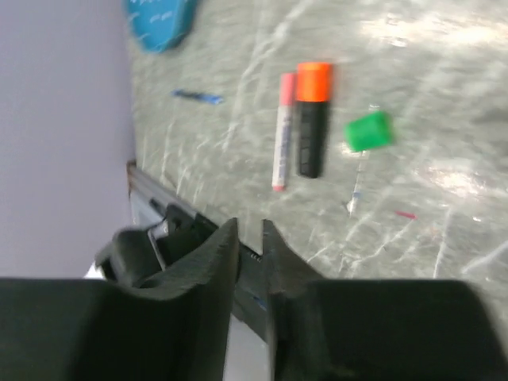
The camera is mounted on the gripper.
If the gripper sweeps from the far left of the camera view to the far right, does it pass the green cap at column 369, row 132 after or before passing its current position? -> after
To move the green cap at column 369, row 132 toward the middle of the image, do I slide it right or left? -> left
